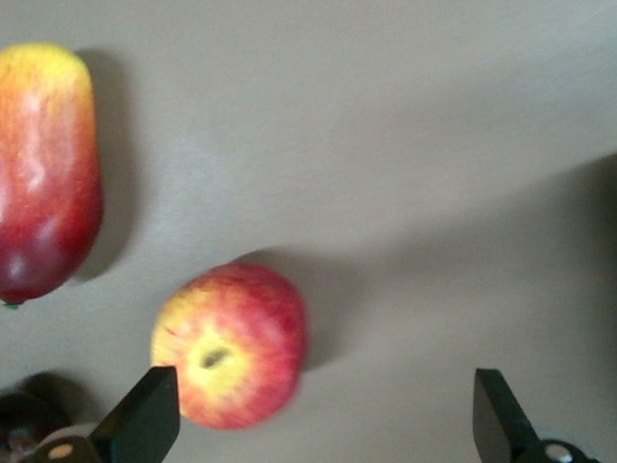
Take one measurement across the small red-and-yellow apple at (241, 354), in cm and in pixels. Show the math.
True span ~ 6.6 cm
Edges: (195, 280), (277, 412)
Span in pixels = sqrt((277 - 195)**2 + (412 - 280)**2) = 155 px
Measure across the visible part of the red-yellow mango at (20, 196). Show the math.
True span ~ 11.2 cm
Edges: (8, 48), (29, 298)
Span in pixels = sqrt((29 - 8)**2 + (298 - 48)**2) = 251 px
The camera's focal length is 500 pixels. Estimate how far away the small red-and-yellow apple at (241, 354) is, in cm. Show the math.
Depth = focal length * true span / span in pixels = 500 * 6.6 / 155 = 21.3 cm
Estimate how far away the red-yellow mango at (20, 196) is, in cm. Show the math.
Depth = focal length * true span / span in pixels = 500 * 11.2 / 251 = 22.3 cm
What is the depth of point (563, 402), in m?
0.274
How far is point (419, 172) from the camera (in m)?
0.262
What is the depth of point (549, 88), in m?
0.256
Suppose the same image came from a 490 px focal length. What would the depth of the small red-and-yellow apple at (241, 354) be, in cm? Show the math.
Depth = focal length * true span / span in pixels = 490 * 6.6 / 155 = 20.9 cm
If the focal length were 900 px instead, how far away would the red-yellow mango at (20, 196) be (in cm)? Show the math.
Depth = focal length * true span / span in pixels = 900 * 11.2 / 251 = 40.2 cm
